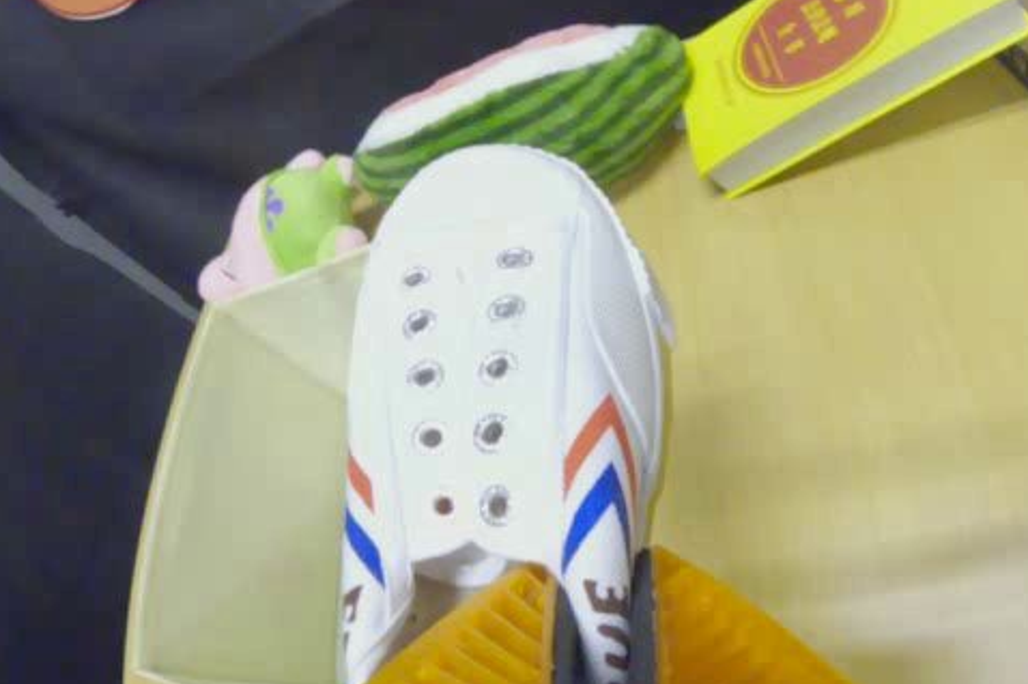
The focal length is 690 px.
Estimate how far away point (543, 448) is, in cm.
14.1
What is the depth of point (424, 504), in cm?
13.9
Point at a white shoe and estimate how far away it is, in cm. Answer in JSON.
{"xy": [515, 323], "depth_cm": 15.8}
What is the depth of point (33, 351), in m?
0.78
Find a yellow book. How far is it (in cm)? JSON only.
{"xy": [895, 11], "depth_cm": 42.2}
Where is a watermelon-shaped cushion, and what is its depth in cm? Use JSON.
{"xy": [581, 91], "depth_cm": 48.8}
